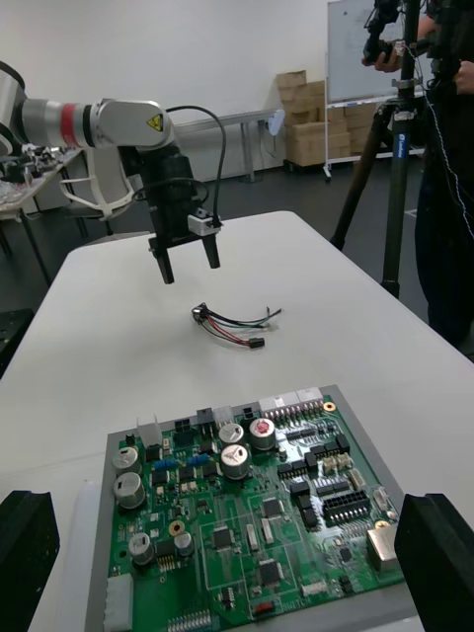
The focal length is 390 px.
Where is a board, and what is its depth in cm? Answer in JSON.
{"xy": [222, 578], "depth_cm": 21.0}
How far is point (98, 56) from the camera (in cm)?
429.1
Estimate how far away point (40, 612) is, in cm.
33.1
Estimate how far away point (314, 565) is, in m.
0.210
